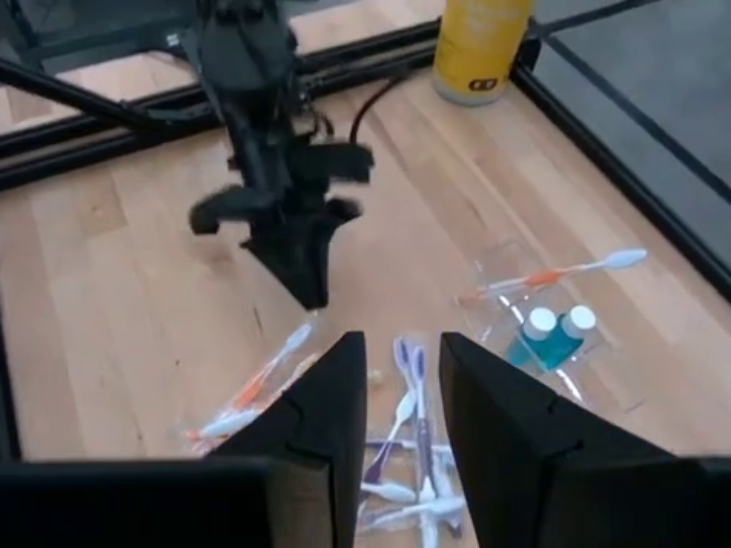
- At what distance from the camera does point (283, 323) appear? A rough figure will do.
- 514 mm
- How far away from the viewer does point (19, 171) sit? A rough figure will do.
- 576 mm
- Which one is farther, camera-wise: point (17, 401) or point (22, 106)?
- Point (22, 106)
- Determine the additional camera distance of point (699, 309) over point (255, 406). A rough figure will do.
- 90 mm
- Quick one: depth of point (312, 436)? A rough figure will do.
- 62 mm
